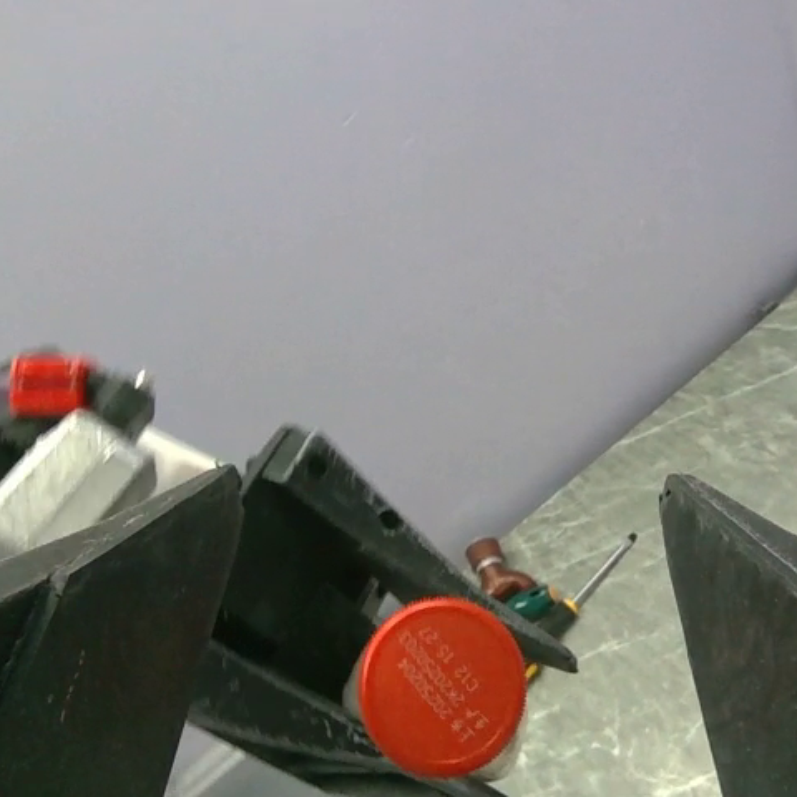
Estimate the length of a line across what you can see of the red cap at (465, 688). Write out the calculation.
Actual size ~ 4.0 cm
Edge pixels: (359, 688), (525, 688)
Size in pixels = 525 - 359 = 166 px
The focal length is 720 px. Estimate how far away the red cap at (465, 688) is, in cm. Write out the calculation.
Depth = focal length * actual size / size in pixels = 720 * 4.0 / 166 = 17.3 cm
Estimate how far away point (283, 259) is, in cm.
59.3
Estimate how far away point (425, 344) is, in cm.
69.0
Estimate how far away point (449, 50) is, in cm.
59.1
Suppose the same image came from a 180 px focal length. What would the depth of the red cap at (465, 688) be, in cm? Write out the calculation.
Depth = focal length * actual size / size in pixels = 180 * 4.0 / 166 = 4.3 cm
